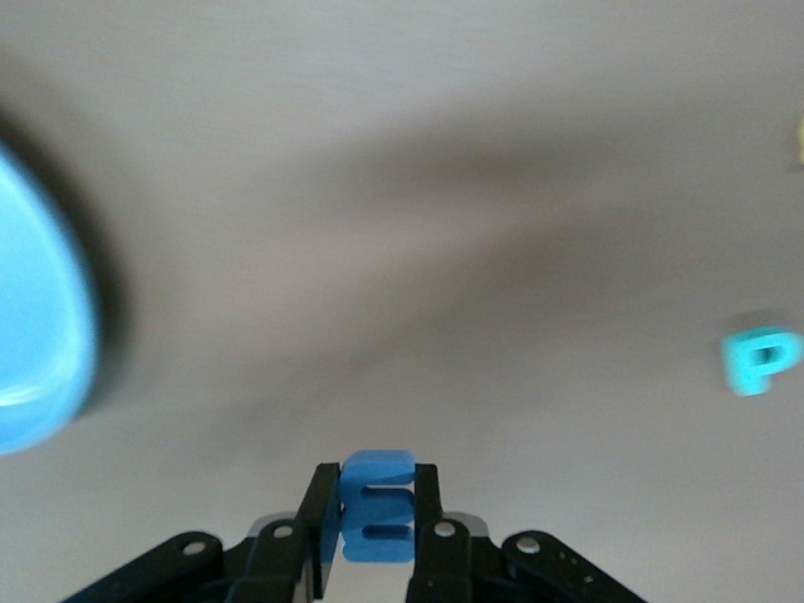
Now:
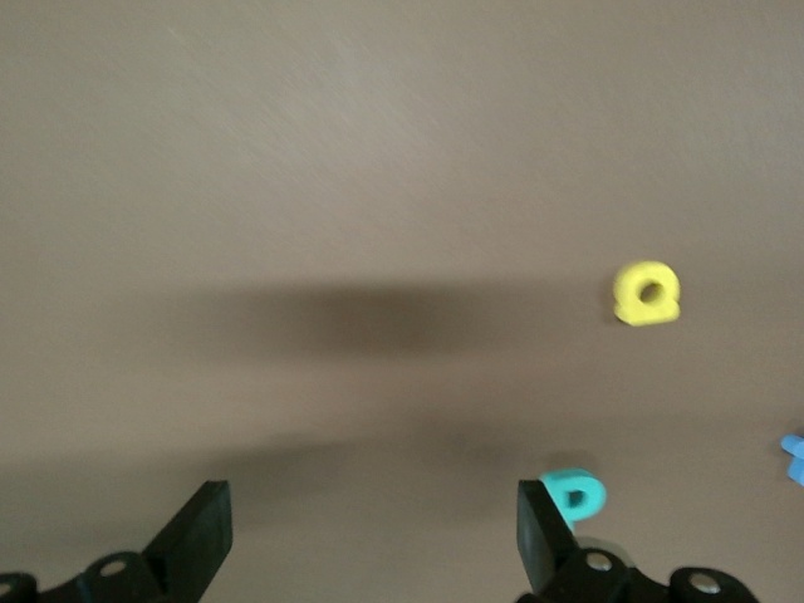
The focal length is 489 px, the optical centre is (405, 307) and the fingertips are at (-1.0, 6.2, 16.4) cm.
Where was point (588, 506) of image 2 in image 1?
[785, 359]
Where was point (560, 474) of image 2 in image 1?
[747, 335]
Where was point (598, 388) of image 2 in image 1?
[786, 241]
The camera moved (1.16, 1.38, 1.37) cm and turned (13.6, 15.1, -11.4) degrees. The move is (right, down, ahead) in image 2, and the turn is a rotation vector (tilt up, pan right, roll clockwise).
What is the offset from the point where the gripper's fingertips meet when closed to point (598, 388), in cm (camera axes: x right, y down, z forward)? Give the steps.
In image 1: (786, 241)
Lens distortion: small
With the camera's turn undone = (786, 241) rotated by (-13.6, -15.1, 11.4) degrees = (608, 413)
Parallax in y = 413 - 388 = 25 px
Pixels from centre = 413 - 307 = 106 px
Depth = (focal length * move down - pixels from centre * move ahead) / parallax = (489 * 1.38 - 106 * 1.37) / 25 = (674.82 - 145.22) / 25 = 529.6 / 25 = 21.2 cm
Right of the camera = (x - centre x) * depth / focal length = (598 - 405) * 21.2 / 489 = 8.4 cm
Down from the camera = (y - centre y) * depth / focal length = (388 - 307) * 21.2 / 489 = 3.5 cm
From the fingertips = (right, down, depth) - fingertips = (8.4, 3.5, 21.2) - (-1.0, 6.2, 16.4) = (9.4, -2.7, 4.8) cm
Would the fingertips close on that exact spot? no
